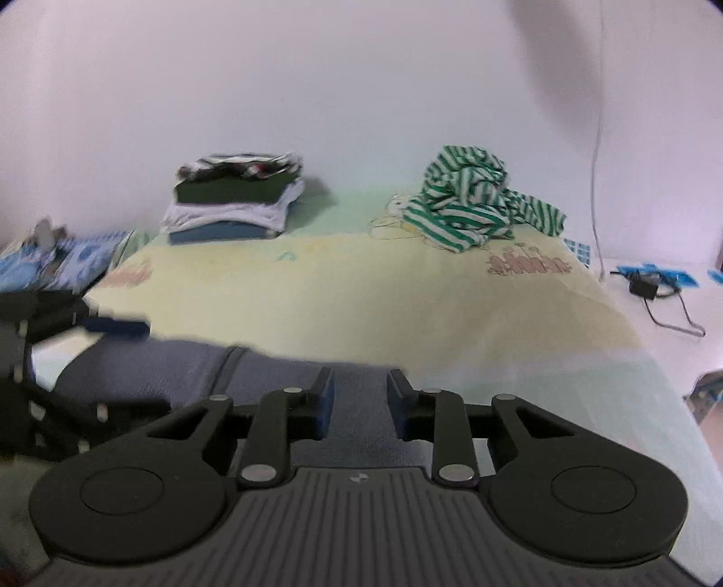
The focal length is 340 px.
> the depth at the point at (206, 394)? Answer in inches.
7.6
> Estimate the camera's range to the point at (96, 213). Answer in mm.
792
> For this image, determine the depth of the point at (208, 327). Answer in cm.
34.2
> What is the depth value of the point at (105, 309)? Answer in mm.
376
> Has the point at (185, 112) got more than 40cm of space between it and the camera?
Yep
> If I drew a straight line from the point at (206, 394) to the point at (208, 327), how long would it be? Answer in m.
0.165
